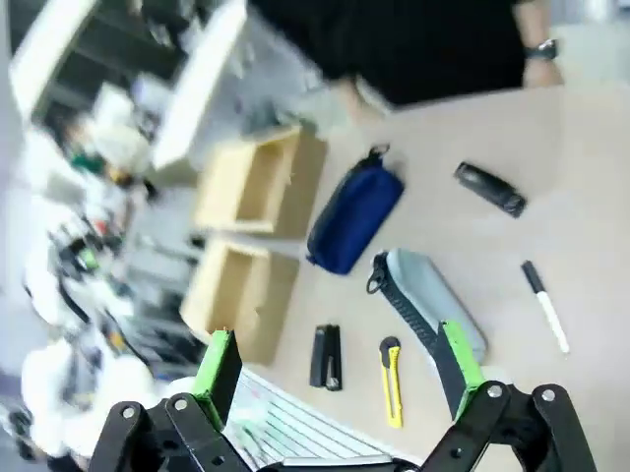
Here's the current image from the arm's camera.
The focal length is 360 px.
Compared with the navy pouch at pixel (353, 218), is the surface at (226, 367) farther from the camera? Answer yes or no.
No.
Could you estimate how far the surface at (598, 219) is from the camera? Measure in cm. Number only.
35.9
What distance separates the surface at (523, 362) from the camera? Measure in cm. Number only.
38.9
